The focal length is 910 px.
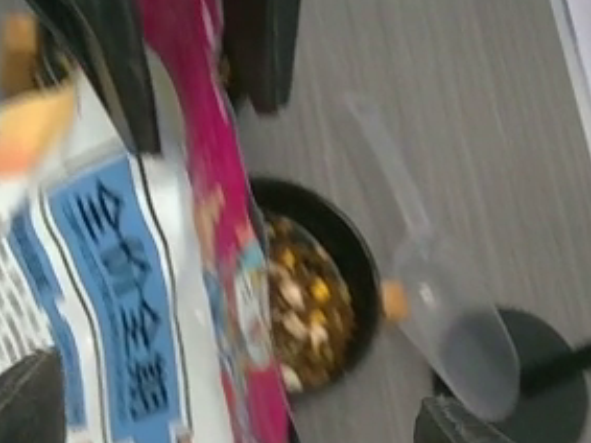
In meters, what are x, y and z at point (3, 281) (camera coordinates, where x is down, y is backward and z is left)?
(0.018, -0.266, 0.088)

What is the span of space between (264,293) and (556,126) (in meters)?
0.553

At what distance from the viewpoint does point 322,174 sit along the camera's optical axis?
0.599 meters

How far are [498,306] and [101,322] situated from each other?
40.0 cm

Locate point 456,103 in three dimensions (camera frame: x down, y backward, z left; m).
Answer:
(-0.084, -0.674, -0.116)

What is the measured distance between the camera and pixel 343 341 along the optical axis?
51.4 cm

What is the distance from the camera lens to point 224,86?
0.229 meters

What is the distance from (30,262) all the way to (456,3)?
1.740ft

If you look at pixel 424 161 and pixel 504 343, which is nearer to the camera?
pixel 504 343

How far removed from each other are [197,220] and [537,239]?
1.542 feet

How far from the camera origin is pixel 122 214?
24.4cm

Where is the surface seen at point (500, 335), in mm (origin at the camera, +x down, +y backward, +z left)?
(69, -545, -122)

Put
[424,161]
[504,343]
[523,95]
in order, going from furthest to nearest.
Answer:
[523,95], [424,161], [504,343]

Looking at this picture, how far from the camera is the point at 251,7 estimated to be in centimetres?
21.3

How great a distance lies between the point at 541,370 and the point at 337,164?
0.611 feet

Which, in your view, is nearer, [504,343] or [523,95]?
[504,343]

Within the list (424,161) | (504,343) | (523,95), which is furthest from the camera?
(523,95)

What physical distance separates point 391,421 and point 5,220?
33.6 centimetres

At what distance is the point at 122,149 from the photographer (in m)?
0.246

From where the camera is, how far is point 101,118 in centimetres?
25.4

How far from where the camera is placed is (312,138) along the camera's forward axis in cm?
60.8

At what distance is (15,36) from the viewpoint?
49.7 centimetres
